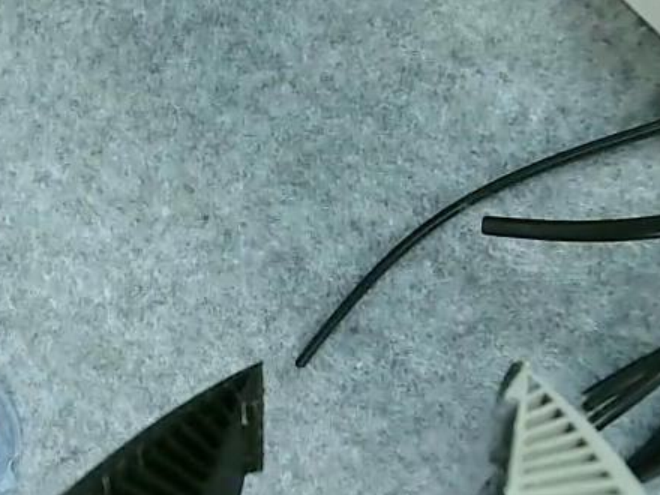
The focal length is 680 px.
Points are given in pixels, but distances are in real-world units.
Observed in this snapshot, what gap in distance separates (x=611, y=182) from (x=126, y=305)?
0.154 metres

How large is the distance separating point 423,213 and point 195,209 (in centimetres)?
7.4

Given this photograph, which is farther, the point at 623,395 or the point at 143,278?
the point at 143,278

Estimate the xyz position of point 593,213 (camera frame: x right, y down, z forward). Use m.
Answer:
(0.072, -0.009, 0.191)

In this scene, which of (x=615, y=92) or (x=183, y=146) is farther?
(x=183, y=146)

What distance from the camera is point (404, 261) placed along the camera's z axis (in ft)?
0.667

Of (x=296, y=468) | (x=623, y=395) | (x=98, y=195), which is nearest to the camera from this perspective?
(x=623, y=395)

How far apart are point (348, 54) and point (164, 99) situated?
2.52 inches

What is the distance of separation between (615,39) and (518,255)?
0.064 m

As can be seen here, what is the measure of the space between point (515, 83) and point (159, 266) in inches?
4.88

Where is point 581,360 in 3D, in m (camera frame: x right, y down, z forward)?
(0.069, 0.031, 0.189)

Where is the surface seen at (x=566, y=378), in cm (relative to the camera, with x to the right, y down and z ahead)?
(6.5, 3.6, 19.0)

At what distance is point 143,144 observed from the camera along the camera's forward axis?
9.01 inches

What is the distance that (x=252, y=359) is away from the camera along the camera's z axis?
0.213 meters

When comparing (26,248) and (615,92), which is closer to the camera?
(615,92)

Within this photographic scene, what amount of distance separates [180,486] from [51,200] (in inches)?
6.62

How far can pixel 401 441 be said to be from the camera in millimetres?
199

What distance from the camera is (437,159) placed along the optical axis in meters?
0.203

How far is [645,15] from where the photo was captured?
0.184m

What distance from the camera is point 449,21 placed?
0.674ft

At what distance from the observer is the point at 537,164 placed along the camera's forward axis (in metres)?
0.193

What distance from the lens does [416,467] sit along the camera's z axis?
198 mm

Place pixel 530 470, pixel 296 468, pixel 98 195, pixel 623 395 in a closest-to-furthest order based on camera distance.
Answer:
1. pixel 530 470
2. pixel 623 395
3. pixel 296 468
4. pixel 98 195
